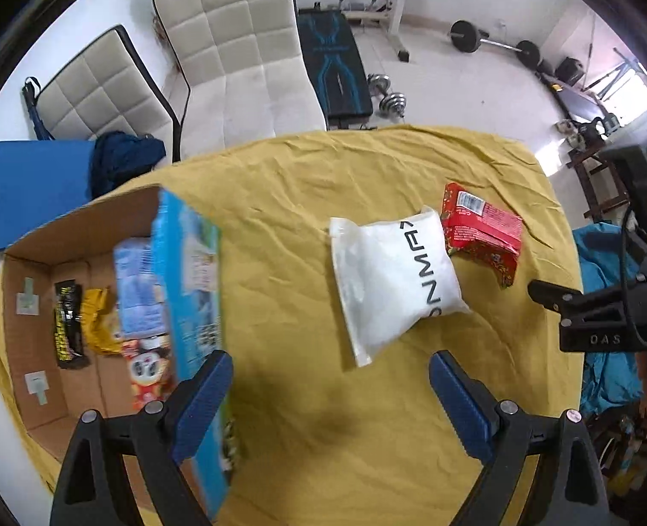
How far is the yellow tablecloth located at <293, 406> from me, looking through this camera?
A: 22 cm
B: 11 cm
A: 22 cm
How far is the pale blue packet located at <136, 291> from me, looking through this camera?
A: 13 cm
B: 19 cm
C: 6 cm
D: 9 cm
B: 19 cm
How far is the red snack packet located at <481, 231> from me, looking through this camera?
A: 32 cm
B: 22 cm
B: 22 cm
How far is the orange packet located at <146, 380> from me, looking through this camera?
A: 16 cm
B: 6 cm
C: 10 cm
A: 16 cm
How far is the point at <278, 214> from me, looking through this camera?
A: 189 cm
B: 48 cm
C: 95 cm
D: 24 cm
D: 24 cm
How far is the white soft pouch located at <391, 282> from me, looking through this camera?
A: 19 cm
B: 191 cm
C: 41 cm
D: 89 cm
A: 19 cm
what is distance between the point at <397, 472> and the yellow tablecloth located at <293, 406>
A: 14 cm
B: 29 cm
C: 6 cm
A: 14 cm
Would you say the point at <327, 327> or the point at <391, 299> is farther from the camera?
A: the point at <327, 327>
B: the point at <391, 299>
A: the point at <327, 327>
